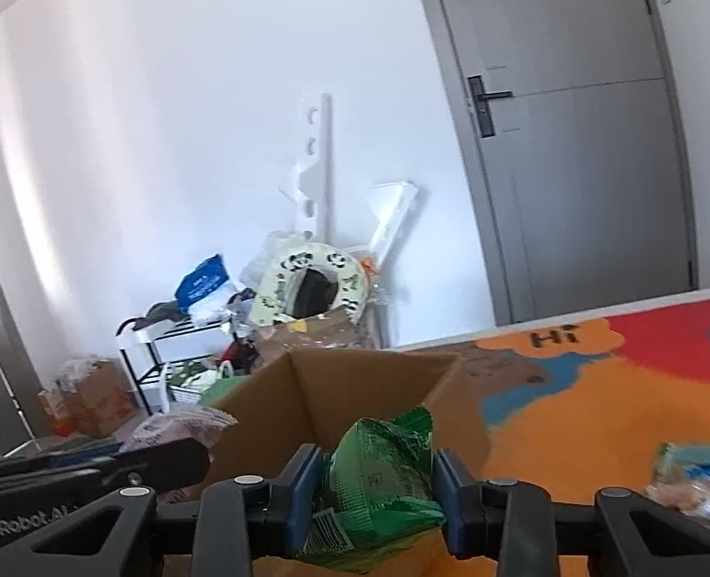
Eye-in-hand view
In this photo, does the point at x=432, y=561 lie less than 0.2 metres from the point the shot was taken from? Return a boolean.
False
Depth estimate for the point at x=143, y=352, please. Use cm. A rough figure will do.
224 centimetres
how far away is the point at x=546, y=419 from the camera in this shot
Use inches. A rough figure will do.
16 inches
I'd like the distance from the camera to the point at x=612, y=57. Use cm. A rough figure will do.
162 centimetres
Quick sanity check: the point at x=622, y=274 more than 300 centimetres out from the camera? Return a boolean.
False
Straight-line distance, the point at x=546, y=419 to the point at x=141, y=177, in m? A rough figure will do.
2.13 metres
